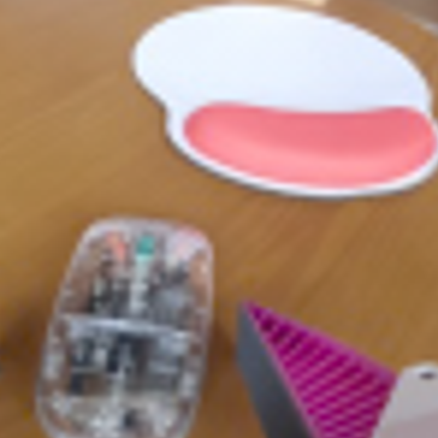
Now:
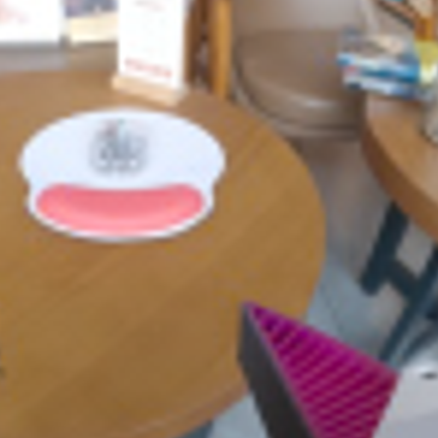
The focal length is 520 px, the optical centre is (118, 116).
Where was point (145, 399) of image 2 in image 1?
out of view
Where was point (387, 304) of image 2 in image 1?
out of view
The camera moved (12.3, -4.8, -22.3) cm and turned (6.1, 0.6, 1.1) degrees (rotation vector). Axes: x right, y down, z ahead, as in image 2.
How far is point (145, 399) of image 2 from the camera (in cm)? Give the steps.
In image 1: out of view, so can't triangulate
Depth by eye ≈ 33.7 cm
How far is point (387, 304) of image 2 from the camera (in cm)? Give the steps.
In image 1: out of view, so can't triangulate
Depth by eye ≈ 103.5 cm
